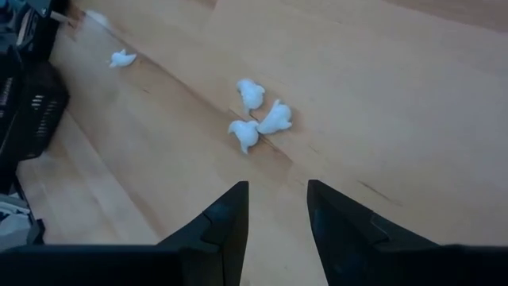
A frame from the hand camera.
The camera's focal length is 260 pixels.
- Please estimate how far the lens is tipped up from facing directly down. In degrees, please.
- 34°
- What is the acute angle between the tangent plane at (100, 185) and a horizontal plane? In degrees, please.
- 0°
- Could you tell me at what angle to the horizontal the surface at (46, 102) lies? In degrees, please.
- 84°
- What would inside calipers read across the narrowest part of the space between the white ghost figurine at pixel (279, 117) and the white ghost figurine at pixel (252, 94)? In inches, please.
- 0.4 inches
